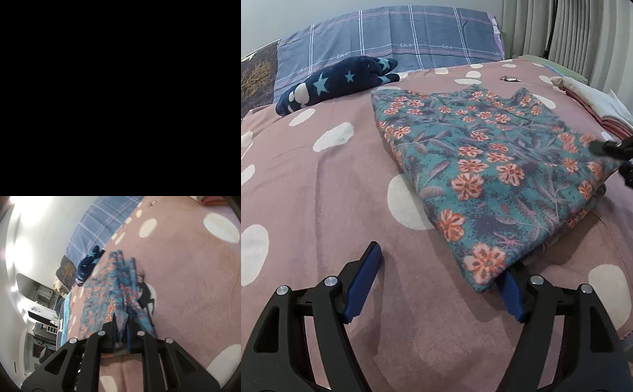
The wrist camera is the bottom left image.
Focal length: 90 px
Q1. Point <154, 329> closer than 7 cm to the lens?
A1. No

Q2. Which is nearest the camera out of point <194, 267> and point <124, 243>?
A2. Point <194, 267>

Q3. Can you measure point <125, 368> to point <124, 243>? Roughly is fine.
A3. 34 cm

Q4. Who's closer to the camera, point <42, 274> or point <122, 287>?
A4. Point <122, 287>

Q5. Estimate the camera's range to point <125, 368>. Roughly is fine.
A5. 11 cm

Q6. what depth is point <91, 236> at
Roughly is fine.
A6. 92 cm

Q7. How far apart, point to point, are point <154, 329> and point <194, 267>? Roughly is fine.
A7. 10 cm

